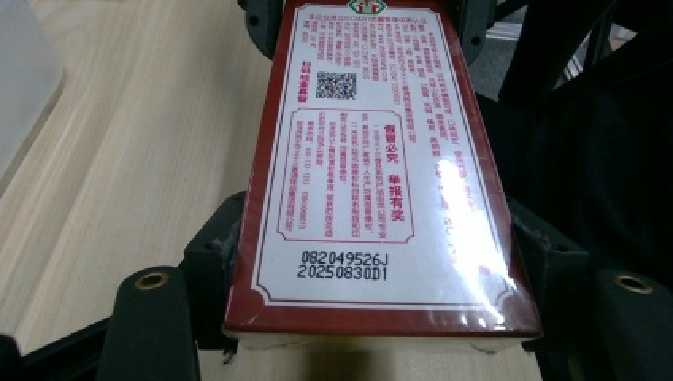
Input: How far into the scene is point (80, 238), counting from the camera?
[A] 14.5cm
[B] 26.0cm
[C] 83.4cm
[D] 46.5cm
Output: A
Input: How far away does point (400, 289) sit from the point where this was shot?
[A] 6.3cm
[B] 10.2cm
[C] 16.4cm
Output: A
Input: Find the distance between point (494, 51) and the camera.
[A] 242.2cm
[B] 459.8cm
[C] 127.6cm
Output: C
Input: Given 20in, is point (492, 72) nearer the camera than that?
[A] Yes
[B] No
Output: B
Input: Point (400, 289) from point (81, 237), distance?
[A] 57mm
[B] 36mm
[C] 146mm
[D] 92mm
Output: C
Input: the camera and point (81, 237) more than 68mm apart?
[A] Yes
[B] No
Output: A
